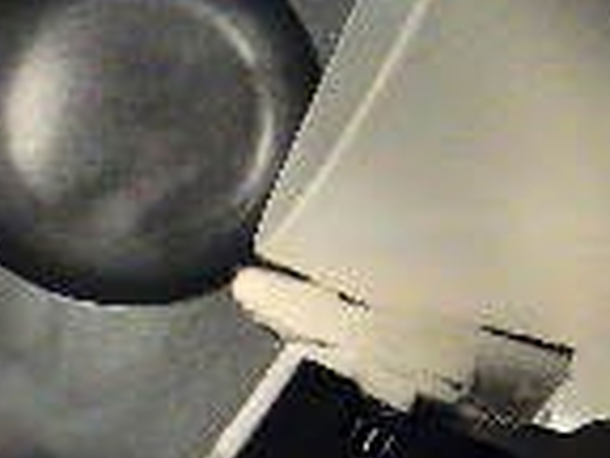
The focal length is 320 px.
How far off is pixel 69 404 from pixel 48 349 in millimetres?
56

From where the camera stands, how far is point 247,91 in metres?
0.251

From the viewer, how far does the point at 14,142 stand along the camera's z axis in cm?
15.9

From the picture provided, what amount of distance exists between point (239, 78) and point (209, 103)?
3.3 centimetres

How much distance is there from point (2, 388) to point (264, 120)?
308mm

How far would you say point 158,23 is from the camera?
8.23 inches

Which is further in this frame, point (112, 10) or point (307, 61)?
point (307, 61)

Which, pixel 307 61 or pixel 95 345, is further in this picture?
pixel 307 61

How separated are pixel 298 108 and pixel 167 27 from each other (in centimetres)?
11.7

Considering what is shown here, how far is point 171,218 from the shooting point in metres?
0.222

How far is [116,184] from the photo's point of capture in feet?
0.666

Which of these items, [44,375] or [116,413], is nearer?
[44,375]

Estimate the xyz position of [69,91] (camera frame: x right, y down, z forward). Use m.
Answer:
(-0.150, -0.105, 0.181)

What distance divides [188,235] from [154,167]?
0.056 m

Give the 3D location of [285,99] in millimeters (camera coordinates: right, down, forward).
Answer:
(-10, -103, 264)

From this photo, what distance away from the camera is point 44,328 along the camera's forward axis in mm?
182

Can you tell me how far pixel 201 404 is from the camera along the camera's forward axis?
0.260 metres

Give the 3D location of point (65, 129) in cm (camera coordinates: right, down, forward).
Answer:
(-15.4, -7.7, 18.1)

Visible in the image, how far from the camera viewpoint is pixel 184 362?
0.815 ft

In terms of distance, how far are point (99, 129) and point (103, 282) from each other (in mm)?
109

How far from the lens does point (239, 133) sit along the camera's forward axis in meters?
0.250
